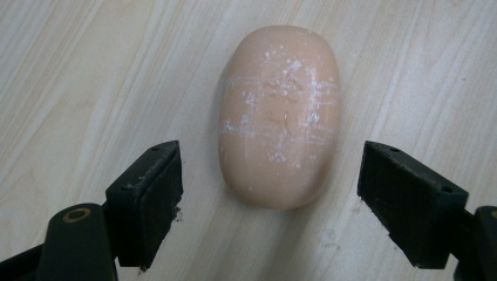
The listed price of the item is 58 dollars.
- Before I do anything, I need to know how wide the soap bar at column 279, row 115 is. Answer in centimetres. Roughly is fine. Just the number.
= 6
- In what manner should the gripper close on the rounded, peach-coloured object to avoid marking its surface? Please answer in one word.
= Gently
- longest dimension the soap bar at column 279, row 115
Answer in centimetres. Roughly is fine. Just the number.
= 9
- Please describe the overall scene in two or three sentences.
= A rounded, peach-coloured bar with whitish marks lies on a pale surface with a wood-grain pattern. Two black gripper fingers are visible, one on either side of the bar.
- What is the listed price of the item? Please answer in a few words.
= 58 dollars
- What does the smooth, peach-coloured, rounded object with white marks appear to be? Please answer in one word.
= Soap
